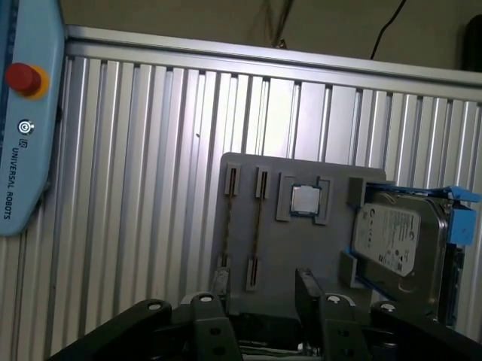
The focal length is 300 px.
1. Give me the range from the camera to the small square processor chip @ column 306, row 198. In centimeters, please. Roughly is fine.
~35 centimeters
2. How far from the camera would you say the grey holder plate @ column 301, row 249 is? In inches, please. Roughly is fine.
~14 inches
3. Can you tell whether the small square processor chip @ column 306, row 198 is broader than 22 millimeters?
yes
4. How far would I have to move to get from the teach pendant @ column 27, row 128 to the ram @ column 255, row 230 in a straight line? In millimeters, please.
~280 millimeters
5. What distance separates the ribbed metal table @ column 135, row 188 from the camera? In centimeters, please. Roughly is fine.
~36 centimeters
